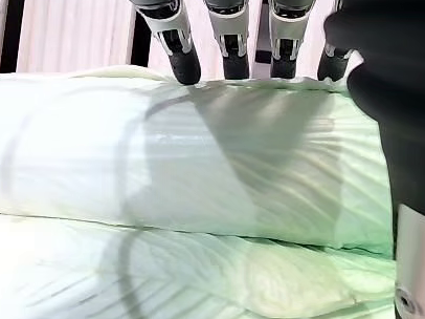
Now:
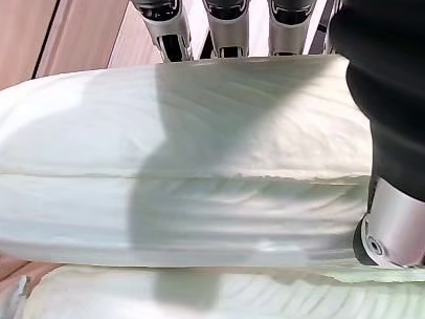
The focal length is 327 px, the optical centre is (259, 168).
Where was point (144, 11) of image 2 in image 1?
on the gripper
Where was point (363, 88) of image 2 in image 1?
on the gripper
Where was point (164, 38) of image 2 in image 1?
on the gripper
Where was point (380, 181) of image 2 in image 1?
on the gripper
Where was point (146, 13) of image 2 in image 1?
on the gripper
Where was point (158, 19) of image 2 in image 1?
on the gripper
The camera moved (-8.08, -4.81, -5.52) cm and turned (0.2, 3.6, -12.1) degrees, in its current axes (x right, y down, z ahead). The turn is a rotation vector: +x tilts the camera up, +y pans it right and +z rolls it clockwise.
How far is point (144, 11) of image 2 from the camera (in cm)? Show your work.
Match in image 1: it moves with the camera, so can't triangulate
Estimated depth ≈ 11.9 cm
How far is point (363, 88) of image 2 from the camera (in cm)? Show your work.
Match in image 1: it moves with the camera, so can't triangulate
Estimated depth ≈ 6.8 cm
